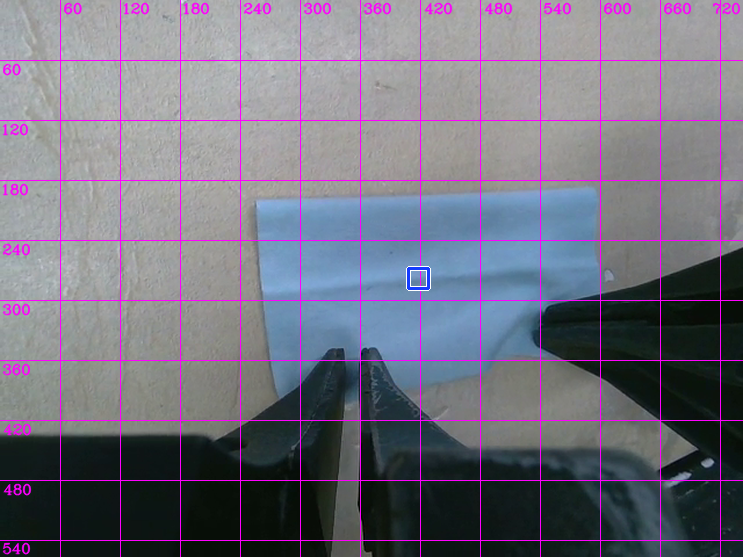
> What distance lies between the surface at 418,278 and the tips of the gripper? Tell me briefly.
About 38 mm from the surface at 418,278.
